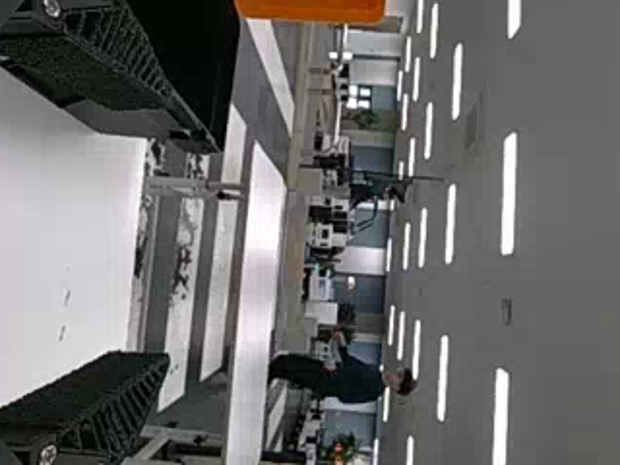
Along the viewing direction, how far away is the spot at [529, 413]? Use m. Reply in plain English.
The camera is separated from the spot at [529, 413] by 3.477 m.

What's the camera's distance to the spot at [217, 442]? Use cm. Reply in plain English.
From where the picture was taken, the spot at [217, 442] is about 169.2 cm away.

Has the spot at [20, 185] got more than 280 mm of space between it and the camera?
Yes

